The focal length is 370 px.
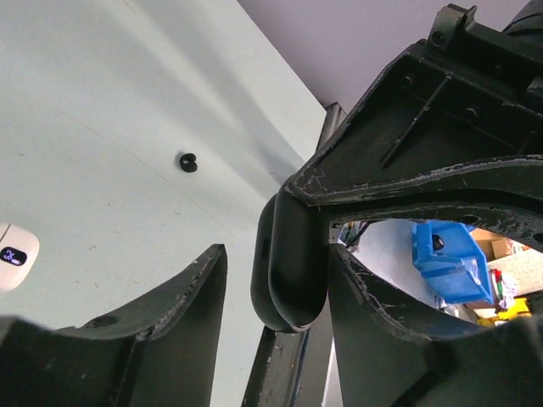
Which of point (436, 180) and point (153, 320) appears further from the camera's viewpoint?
point (436, 180)

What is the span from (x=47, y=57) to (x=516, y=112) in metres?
0.438

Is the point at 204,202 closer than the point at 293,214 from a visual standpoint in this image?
No

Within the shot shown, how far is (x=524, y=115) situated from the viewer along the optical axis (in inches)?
5.39

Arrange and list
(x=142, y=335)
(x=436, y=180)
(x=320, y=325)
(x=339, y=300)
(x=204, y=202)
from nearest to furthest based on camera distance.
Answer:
(x=142, y=335) < (x=339, y=300) < (x=436, y=180) < (x=204, y=202) < (x=320, y=325)

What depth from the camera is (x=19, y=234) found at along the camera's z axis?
305mm

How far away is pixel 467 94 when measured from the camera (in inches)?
5.74

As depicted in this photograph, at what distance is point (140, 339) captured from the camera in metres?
0.062

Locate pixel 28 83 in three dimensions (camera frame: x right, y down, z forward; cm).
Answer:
(-24.4, -12.1, 37.0)

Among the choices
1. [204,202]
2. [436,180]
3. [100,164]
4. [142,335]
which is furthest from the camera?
[204,202]

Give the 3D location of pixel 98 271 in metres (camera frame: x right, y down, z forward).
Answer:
(-0.171, 0.068, 0.363)

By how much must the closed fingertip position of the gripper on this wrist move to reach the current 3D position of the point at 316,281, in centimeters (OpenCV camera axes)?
(1.5, 1.0, -1.3)

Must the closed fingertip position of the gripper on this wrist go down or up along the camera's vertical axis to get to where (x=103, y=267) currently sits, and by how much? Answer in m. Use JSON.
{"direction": "down", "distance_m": 0.045}

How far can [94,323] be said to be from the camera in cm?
7.7

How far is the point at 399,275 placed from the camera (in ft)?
2.734

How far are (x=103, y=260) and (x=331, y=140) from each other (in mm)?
305

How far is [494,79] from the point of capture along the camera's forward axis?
0.150 m

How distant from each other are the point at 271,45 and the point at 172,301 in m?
0.740

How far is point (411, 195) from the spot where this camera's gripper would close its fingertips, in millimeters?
60

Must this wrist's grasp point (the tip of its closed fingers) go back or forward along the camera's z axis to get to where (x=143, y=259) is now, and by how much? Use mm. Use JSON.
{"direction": "forward", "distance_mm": 252}

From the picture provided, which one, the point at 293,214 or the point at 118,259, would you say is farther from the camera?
the point at 118,259

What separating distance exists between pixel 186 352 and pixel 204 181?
421 mm

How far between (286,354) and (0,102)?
44.1 centimetres

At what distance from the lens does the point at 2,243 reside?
0.293 metres

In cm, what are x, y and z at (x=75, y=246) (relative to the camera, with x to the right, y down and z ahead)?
(-18.9, 4.1, 35.4)

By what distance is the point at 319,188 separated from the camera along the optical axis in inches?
5.47

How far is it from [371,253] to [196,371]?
0.710m
